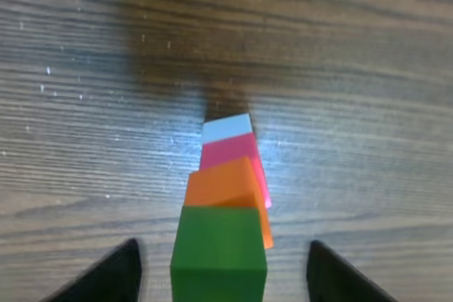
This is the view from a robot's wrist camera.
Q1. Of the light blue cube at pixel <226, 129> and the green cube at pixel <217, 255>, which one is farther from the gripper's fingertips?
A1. light blue cube

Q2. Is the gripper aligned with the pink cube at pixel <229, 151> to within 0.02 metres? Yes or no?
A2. Yes.

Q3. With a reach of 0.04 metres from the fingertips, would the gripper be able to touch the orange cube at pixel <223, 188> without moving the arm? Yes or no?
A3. Yes.

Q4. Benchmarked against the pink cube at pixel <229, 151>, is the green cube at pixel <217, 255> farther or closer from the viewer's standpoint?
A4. closer

